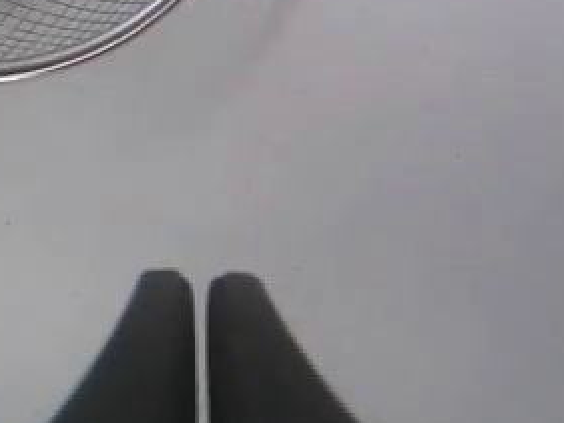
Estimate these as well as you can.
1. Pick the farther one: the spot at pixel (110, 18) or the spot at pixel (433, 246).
The spot at pixel (433, 246).
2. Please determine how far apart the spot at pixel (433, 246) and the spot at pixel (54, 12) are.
170 mm.
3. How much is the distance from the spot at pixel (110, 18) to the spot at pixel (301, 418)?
240 mm.
